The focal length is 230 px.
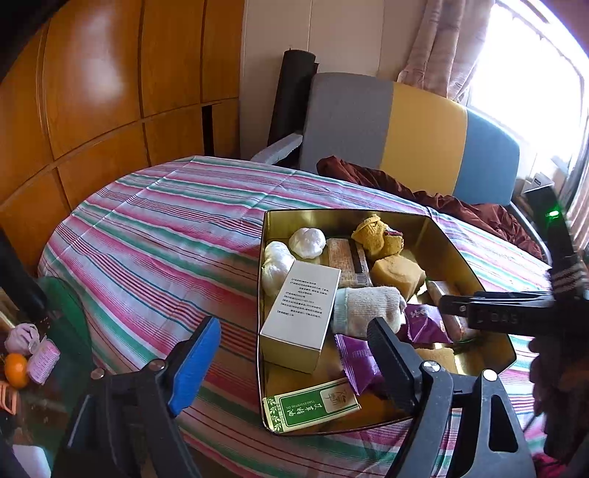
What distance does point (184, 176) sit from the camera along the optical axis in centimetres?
52.3

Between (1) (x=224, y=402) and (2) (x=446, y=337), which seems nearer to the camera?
(1) (x=224, y=402)

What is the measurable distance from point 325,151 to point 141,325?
3.226ft

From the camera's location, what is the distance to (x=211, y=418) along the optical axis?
15.5 cm

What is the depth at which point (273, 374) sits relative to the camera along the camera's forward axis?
0.194m

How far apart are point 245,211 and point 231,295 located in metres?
0.189

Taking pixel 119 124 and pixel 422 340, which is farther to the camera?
pixel 119 124

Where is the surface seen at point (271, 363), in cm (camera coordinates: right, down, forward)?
(-2.1, 10.2, 20.1)

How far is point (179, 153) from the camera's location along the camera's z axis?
858mm

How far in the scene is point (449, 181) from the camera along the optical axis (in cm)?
80.8

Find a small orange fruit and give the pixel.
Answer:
(16, 370)

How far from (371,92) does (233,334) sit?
3.475 feet

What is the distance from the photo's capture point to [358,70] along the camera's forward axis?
2.783ft

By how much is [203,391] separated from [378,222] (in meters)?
0.298

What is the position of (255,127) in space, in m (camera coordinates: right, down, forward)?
(-0.233, -0.816, 1.236)

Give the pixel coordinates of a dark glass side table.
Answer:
(68, 320)

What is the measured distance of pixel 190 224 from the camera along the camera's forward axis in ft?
1.200

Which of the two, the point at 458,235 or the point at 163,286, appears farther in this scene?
the point at 458,235

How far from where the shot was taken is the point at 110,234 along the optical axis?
334 millimetres

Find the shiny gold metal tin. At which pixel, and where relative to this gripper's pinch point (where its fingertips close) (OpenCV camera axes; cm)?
(437, 254), offset (23.1, -4.0, 17.9)

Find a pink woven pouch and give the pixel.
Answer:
(43, 365)

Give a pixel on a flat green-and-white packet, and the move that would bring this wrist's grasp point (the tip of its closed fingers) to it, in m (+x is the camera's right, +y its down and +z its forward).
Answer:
(317,406), offset (0.019, 0.078, 0.013)
